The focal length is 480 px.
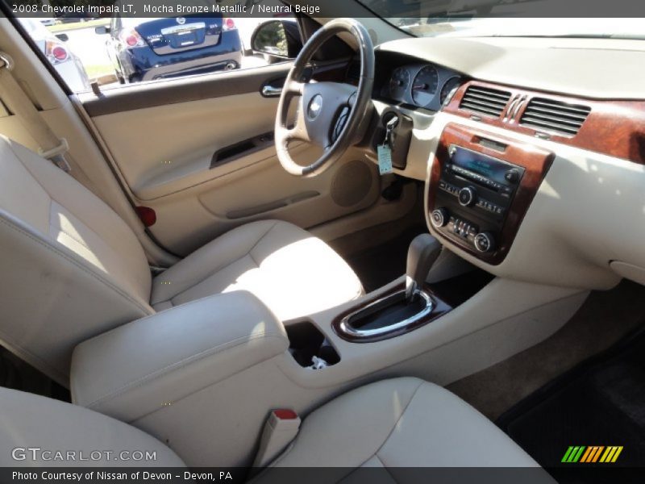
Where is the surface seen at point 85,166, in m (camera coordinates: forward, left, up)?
(1.62, 0.81, 0.26)

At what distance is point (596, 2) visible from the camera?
1261mm

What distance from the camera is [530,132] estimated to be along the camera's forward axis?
109 cm

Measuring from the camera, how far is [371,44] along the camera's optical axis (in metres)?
1.26

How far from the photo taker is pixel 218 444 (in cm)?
94

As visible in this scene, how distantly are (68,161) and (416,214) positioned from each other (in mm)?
1451

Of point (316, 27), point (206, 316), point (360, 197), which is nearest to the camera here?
point (206, 316)

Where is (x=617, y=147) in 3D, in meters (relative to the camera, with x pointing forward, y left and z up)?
(0.91, -0.57, 0.18)

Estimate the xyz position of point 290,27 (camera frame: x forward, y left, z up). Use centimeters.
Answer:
(195, 13, 88)

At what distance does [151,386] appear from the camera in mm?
821

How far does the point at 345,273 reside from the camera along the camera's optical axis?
1448mm

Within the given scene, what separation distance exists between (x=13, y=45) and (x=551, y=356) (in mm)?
1866

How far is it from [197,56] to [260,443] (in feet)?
9.51

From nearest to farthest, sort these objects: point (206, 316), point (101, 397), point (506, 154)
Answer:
point (101, 397) < point (206, 316) < point (506, 154)

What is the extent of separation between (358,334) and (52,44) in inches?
76.2

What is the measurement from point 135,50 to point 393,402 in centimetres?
334

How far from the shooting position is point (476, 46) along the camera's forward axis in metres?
1.41

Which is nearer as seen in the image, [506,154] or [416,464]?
[416,464]

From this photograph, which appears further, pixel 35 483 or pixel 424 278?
pixel 424 278

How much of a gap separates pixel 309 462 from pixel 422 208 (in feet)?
4.86

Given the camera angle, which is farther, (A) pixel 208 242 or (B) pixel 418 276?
(A) pixel 208 242

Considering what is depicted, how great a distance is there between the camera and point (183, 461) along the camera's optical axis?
876mm

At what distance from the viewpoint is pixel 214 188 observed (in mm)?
1859
